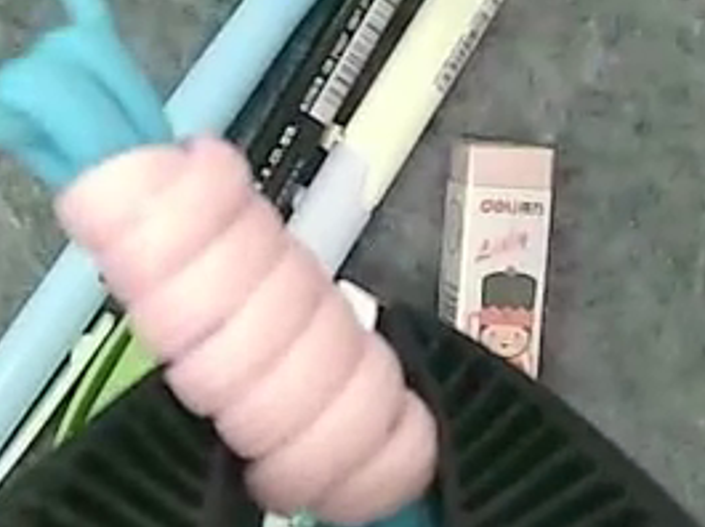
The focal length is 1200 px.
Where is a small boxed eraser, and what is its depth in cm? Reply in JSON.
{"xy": [498, 248], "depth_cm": 21.5}
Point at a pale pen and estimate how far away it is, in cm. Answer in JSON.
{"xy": [458, 14], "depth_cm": 21.2}
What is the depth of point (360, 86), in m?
0.213
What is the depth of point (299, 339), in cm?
10.4
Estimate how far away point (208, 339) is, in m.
0.100
